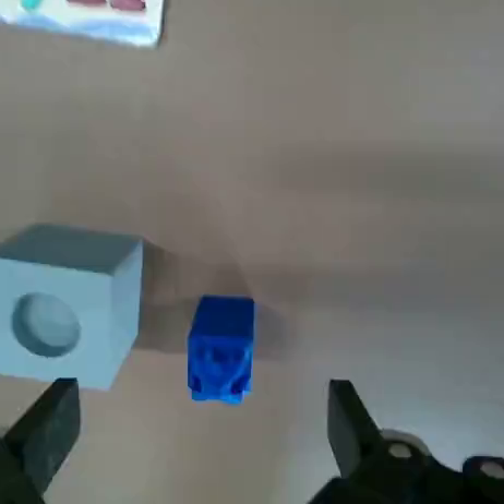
If the gripper moved right, as seen from its wrist camera, would that carry it toward the round hollow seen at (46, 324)?

no

If someone looks at a mirrored copy of this photo, which side, left or right, should they search for the round hollow?

right

Is the block seen at (58, 286) most distant from the left or right edge of the photo?

right

